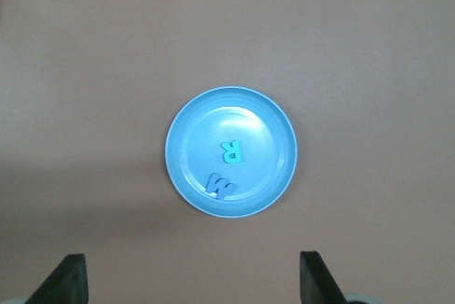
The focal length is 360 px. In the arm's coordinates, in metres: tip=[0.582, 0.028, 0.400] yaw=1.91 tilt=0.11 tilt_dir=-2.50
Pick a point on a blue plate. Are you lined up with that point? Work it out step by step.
Blue plate: at (231, 143)
Going straight down, the gripper lands at: (217, 160)
Error right in the image ≈ 0.023 m
Error up in the image ≈ 0.027 m
Image right, in the arm's axes = (cos(yaw), sin(yaw)) = (cos(1.91), sin(1.91)) = (-0.333, 0.943)
Image up, in the arm's axes = (-sin(yaw), cos(yaw)) = (-0.943, -0.333)
Move = error right × image right + error up × image up = 0.023 × (-0.333, 0.943) + 0.027 × (-0.943, -0.333) = (-0.033, 0.013) m
Goal = tip + move = (0.582, 0.028) + (-0.033, 0.013) = (0.549, 0.041) m
Length of the move = √((-0.033)² + 0.013²) = 0.035 m
Lined up (within 0.02 m)? 0.035 ≥ 0.02, so no
